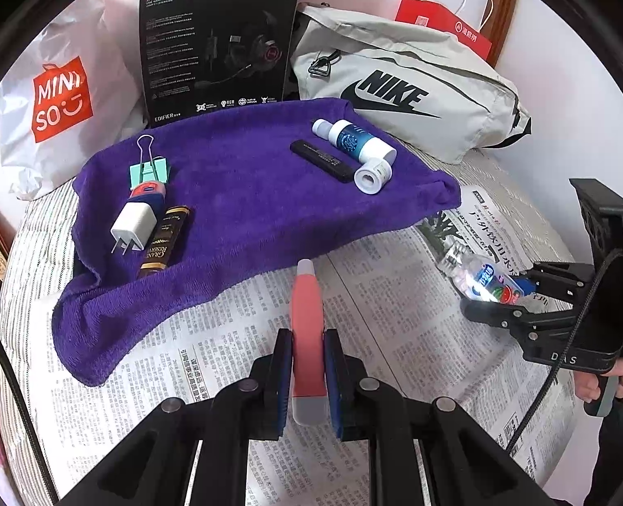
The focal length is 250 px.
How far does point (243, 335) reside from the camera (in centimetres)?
14.9

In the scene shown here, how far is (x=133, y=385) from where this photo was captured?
0.11 metres

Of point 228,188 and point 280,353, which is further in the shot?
point 228,188

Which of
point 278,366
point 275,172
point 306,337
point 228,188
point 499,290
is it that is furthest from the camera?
point 275,172

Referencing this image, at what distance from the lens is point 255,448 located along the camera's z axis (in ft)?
0.35

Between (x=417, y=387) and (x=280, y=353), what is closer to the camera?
(x=280, y=353)

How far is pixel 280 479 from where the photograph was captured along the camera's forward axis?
0.10 metres

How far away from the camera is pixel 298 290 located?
0.13 metres

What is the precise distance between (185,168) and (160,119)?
0.15 meters

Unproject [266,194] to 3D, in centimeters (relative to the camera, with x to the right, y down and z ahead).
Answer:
(-4.0, -5.3, 21.9)

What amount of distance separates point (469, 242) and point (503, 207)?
16.4 cm

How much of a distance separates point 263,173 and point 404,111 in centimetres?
23.3

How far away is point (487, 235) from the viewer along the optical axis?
0.25 m

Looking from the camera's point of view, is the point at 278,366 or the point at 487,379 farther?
the point at 487,379

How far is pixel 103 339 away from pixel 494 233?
0.39m

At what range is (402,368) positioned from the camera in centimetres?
14.9

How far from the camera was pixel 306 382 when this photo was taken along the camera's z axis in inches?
4.12

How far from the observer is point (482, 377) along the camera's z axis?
137 millimetres

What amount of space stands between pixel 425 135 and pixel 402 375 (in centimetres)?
33.2

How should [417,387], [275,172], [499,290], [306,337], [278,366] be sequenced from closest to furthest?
1. [278,366]
2. [306,337]
3. [417,387]
4. [499,290]
5. [275,172]

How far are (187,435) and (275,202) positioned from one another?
18.8 centimetres

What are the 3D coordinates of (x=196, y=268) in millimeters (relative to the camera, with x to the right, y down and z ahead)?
(-66, 8, 135)

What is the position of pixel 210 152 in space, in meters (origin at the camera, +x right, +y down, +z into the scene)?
(-0.112, -0.114, 0.249)
